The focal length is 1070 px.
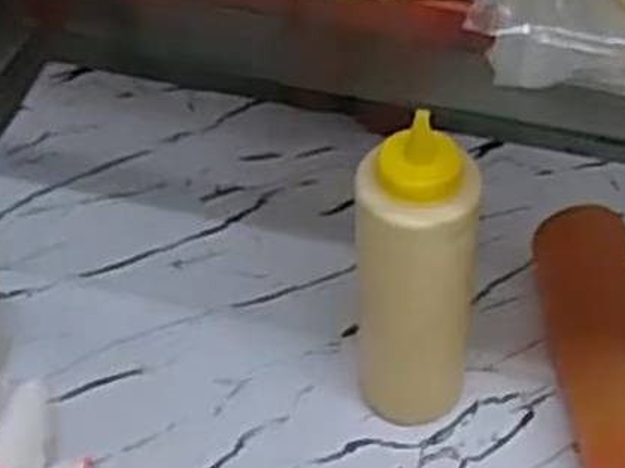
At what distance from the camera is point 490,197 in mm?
704

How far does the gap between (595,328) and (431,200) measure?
17.6cm

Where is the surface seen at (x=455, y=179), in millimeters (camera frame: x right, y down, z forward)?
(65, -25, 479)

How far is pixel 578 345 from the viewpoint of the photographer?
59.8 centimetres

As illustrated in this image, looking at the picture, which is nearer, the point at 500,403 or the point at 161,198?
the point at 500,403

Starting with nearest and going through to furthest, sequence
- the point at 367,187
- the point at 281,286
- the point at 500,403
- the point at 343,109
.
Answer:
the point at 367,187
the point at 500,403
the point at 281,286
the point at 343,109

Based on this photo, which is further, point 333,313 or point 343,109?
point 343,109

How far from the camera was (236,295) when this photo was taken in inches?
26.39

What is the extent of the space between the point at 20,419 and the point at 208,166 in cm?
23.9

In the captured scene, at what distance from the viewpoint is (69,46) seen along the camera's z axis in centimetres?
79.9

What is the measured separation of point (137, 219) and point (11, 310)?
10.3 cm

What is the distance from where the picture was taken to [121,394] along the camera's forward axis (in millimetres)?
621

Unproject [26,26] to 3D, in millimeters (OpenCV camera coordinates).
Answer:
(-204, -149, 799)

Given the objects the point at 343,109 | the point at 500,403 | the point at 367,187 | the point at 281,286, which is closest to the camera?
the point at 367,187

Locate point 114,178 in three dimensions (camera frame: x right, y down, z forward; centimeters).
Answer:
(-13.1, -3.7, 73.6)

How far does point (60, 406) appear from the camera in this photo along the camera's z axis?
607 millimetres

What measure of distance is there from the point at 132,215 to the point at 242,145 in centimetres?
9.5

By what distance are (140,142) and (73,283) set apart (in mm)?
129

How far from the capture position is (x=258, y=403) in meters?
0.620

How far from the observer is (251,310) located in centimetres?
66.2

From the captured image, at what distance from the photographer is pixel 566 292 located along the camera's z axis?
0.611 metres

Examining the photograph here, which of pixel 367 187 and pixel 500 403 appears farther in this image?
pixel 500 403

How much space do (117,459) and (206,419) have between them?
0.175 feet
